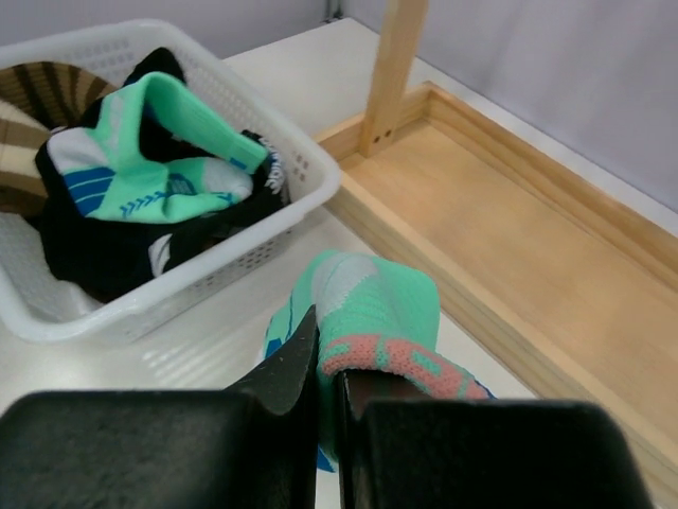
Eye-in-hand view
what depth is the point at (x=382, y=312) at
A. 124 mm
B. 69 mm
A
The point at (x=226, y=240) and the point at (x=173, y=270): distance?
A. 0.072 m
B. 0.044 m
B
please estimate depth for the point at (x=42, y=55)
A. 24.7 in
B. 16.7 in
B
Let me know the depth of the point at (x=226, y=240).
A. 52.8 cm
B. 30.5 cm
B
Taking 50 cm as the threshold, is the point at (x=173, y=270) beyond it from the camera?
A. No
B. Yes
A
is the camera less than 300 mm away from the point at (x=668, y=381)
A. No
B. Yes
A
